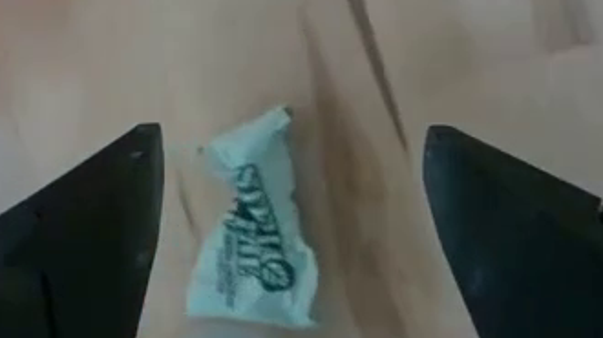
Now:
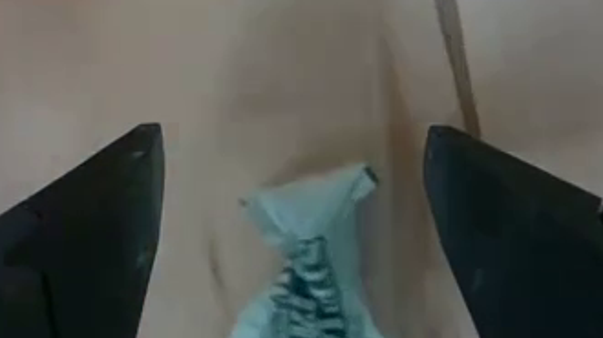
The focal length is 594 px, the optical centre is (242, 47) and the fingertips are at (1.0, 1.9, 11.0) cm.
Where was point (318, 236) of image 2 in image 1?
[250, 163]
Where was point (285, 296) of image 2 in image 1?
[233, 220]
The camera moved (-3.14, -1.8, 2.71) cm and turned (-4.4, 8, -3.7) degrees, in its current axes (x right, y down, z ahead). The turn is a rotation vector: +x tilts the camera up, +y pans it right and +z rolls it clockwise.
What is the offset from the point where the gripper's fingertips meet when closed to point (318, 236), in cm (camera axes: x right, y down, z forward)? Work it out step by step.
Same point in image 1: (250, 163)
Lens distortion: small
Without the rotation = (250, 163) rotated by (4.4, -8, 3.7) degrees = (161, 115)
Shift in x = 161 − 318 = -157 px
Pixels from centre = 161 − 242 = -81 px
Depth = (focal length × move right − pixels from centre × move ahead) ÷ shift = (594 × (-3.14) − (-81) × 2.71) ÷ (-157) = (-1865.16 − (-219.51)) ÷ (-157) = -1645.65 ÷ (-157) = 10.5 cm
Right of the camera = (x − centre x) × depth ÷ focal length = (318 − 242) × 10.5 ÷ 594 = 1.3 cm
Down from the camera = (y − centre y) × depth ÷ focal length = (236 − 47) × 10.5 ÷ 594 = 3.3 cm
From the fingertips = (right, down, depth) − fingertips = (1.3, 3.3, 10.5) − (1.0, 1.9, 11.0) = (0.3, 1.4, -0.5) cm
Between the fingers? maybe
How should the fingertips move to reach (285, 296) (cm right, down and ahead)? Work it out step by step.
Same point in image 1: (233, 220)
Lens distortion: small
Without the rotation = (233, 220) rotated by (4.4, -8, 3.7) degrees = (141, 170)
Shift in x = 141 − 285 = -144 px
Pixels from centre = 141 − 242 = -101 px
Depth = (focal length × move right − pixels from centre × move ahead) ÷ shift = (594 × (-3.14) − (-101) × 2.71) ÷ (-144) = (-1865.16 − (-273.71)) ÷ (-144) = -1591.45 ÷ (-144) = 11.1 cm
Right of the camera = (x − centre x) × depth ÷ focal length = (285 − 242) × 11.1 ÷ 594 = 0.8 cm
Down from the camera = (y − centre y) × depth ÷ focal length = (296 − 47) × 11.1 ÷ 594 = 4.7 cm
From the fingertips = (right, down, depth) − fingertips = (0.8, 4.7, 11.1) − (1.0, 1.9, 11.0) = (-0.2, 2.8, 0.1) cm
Between the fingers? no
